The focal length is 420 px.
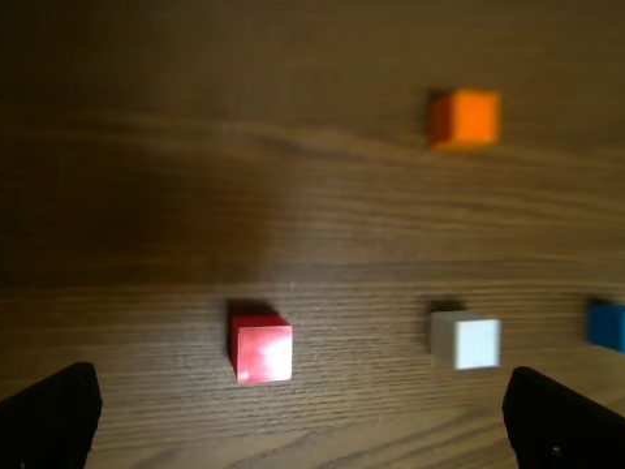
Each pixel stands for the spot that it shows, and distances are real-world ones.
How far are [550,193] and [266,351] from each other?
0.207 metres

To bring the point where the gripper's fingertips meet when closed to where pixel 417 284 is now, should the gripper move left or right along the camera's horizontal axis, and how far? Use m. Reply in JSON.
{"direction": "right", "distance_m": 0.064}

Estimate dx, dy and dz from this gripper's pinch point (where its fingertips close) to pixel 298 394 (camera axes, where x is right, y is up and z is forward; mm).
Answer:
(-4, -50, 130)

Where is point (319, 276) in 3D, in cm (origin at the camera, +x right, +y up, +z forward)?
(0.4, -2.3, 22.9)

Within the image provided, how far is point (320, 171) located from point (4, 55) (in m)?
0.157

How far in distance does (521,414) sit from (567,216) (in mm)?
229

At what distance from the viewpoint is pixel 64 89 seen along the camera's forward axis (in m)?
0.191

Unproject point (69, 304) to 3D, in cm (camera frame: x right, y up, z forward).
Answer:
(-11.4, -3.3, 19.3)

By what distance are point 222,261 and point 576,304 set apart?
0.231 meters

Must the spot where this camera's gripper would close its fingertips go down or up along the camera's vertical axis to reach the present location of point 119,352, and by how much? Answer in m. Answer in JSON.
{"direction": "down", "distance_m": 0.021}

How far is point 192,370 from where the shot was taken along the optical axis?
0.688 feet

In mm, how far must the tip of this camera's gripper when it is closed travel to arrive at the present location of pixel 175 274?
129

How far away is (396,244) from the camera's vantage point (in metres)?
0.242

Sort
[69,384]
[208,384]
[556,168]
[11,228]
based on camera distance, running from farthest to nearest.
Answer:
[556,168] > [208,384] > [11,228] > [69,384]

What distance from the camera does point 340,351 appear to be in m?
0.233

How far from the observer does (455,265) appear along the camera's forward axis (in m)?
0.253

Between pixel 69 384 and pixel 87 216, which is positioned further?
pixel 87 216

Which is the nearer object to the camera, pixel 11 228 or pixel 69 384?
pixel 69 384

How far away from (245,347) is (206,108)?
4.66 inches

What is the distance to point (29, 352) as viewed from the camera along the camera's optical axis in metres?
0.188

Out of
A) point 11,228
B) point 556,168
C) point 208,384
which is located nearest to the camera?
point 11,228

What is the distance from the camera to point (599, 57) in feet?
0.933

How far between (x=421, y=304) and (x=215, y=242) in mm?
123

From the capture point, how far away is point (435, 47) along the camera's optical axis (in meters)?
0.248

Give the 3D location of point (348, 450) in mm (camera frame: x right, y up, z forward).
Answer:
(20, -121, 235)

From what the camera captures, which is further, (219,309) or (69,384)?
(219,309)

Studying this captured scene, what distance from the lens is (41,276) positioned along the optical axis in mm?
190
